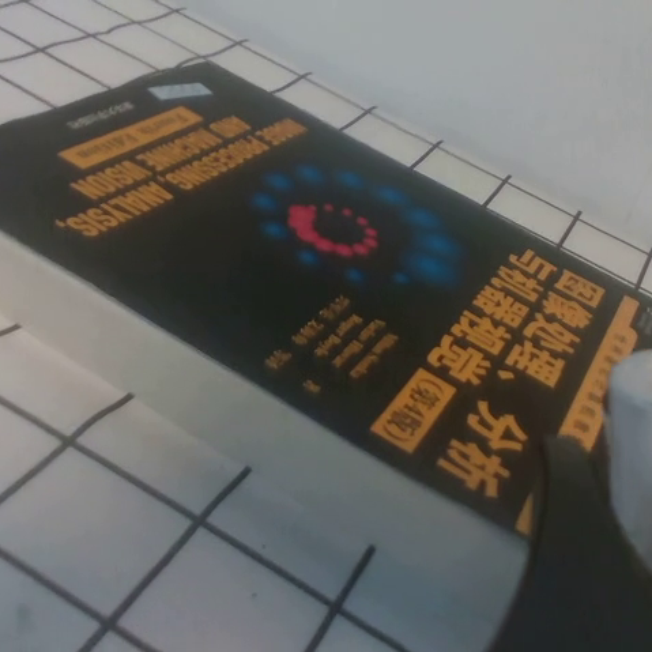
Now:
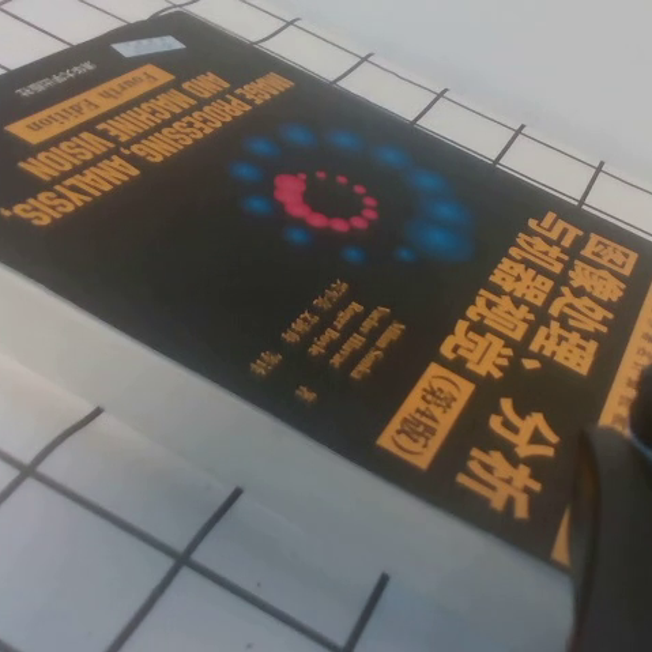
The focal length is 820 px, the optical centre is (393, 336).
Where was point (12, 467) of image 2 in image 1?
[56, 438]
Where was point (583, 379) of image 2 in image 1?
[550, 390]
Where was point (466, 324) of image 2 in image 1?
[450, 339]
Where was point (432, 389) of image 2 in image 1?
[419, 390]
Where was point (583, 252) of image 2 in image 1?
[556, 285]
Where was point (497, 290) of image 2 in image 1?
[479, 312]
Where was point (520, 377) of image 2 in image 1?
[496, 385]
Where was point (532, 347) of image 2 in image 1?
[508, 361]
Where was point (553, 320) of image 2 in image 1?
[526, 340]
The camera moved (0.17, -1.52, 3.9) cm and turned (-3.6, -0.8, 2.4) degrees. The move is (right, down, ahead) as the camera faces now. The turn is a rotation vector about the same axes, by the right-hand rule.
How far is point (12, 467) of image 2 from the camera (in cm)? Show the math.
Same point in image 1: (56, 438)
Lens distortion: small
Without the rotation = (56, 438) rotated by (3.6, 0.8, -2.4) degrees = (75, 399)
Disparity in y = 399 - 467 = -68 px
Pixels from centre = 399 - 336 = 63 px
Depth = (focal length * move down - pixels from centre * move ahead) / disparity = (820 * (-1.52) - 63 * 3.9) / (-68) = (-1246.4 - 245.7) / (-68) = -1492.1 / (-68) = 21.9 cm
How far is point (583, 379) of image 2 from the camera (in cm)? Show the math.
Same point in image 1: (550, 390)
Lens distortion: small
Without the rotation = (550, 390) rotated by (3.6, 0.8, -2.4) degrees = (563, 332)
Disparity in y = 332 - 379 = -47 px
Pixels from centre = 332 - 336 = -4 px
Depth = (focal length * move down - pixels from centre * move ahead) / disparity = (820 * (-1.52) - (-4) * 3.9) / (-47) = (-1246.4 - (-15.6)) / (-47) = -1230.8 / (-47) = 26.2 cm
